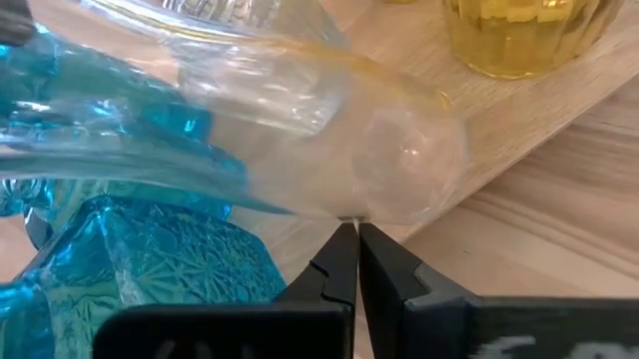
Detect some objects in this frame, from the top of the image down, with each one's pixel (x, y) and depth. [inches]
yellow glass cup: [510, 39], 4.5 in
blue glass bottle: [114, 254], 4.1 in

